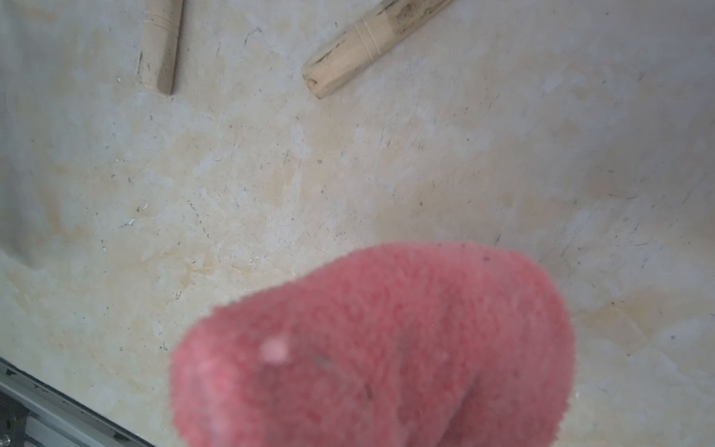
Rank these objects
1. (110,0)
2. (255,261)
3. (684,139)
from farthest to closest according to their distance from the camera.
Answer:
(110,0), (255,261), (684,139)

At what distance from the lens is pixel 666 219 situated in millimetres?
189

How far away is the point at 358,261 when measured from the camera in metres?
0.07

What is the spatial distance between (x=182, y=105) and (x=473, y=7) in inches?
9.13

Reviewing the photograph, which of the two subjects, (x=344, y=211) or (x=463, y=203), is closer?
(x=463, y=203)

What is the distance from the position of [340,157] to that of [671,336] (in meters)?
0.23

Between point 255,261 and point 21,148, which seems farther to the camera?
point 21,148

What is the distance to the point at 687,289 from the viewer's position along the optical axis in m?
0.19

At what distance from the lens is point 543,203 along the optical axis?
0.21m

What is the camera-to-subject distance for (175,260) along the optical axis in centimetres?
29.9

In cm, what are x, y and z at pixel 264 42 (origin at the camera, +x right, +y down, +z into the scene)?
(-6.9, -12.5, 26.4)

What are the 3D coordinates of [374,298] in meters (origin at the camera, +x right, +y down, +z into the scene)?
(0.003, 0.014, 0.062)

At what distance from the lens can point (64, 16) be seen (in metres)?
0.32

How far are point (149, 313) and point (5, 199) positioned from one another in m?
0.21

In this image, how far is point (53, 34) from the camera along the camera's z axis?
329mm

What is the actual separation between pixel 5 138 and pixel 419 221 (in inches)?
16.81

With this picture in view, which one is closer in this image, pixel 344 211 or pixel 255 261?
pixel 344 211

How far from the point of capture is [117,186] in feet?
1.03

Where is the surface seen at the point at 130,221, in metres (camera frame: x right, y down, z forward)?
(-0.209, 0.000, 0.313)

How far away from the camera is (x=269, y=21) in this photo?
0.861 ft

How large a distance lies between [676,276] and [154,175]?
0.39 meters

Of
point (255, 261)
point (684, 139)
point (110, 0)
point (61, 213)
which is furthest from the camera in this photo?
point (61, 213)

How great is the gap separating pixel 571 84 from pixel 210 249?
0.934 feet
